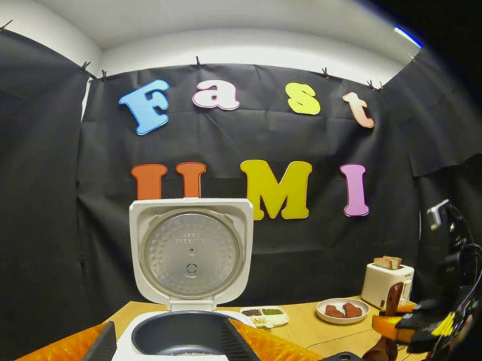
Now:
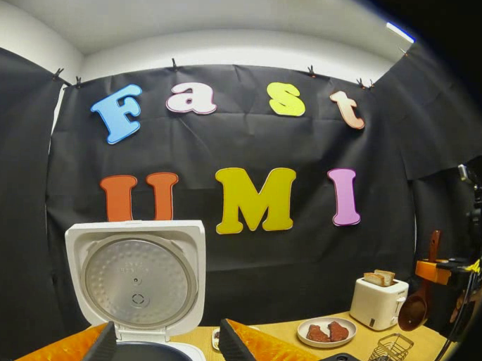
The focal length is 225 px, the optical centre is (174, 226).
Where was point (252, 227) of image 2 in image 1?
[272, 215]
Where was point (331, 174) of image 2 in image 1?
[343, 168]
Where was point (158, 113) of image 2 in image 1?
[185, 108]
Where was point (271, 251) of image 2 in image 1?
[289, 238]
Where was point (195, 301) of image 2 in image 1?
[240, 271]
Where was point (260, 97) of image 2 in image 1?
[279, 96]
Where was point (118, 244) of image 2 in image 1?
[178, 217]
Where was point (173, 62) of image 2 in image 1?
[197, 60]
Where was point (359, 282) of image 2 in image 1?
[369, 266]
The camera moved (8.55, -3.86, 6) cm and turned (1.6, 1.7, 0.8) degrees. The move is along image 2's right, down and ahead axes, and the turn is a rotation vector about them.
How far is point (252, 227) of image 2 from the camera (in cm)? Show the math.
Same point in image 1: (272, 215)
Lens distortion: too large to triangulate
Depth ≈ 83.5 cm
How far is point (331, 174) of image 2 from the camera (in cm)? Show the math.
Same point in image 1: (343, 168)
Lens distortion: too large to triangulate
Depth ≈ 77.1 cm
